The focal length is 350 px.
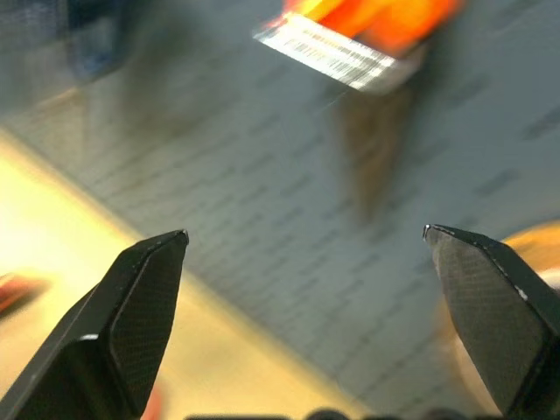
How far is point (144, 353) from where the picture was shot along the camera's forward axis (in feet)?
0.241

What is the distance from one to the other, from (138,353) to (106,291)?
1.5 centimetres

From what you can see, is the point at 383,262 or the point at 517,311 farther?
the point at 383,262

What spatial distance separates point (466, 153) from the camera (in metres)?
0.134

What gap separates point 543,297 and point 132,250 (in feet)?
0.285

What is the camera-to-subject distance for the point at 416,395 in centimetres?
24.4

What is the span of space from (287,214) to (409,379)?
14.6 cm

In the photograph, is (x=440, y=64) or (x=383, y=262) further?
(x=383, y=262)

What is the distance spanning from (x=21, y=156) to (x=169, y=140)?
0.296 metres

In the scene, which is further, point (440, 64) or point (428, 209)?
point (428, 209)

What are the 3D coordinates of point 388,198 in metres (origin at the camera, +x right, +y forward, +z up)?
(0.053, 0.164, 0.005)

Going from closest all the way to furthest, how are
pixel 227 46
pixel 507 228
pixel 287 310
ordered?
pixel 507 228 < pixel 227 46 < pixel 287 310

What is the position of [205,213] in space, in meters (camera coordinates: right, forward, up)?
(-0.053, 0.259, -0.003)

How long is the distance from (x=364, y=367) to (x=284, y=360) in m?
0.067

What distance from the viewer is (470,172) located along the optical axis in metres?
0.137

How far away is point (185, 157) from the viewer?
23.4 centimetres

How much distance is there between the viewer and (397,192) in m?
0.160

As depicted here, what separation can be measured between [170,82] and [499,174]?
0.173 meters

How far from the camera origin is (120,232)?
34.9cm

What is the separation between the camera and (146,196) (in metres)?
0.299

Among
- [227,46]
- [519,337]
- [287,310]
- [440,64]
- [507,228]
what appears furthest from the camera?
[287,310]

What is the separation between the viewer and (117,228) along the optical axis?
13.87 inches

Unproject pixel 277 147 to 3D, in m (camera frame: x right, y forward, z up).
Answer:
(0.001, 0.184, 0.033)
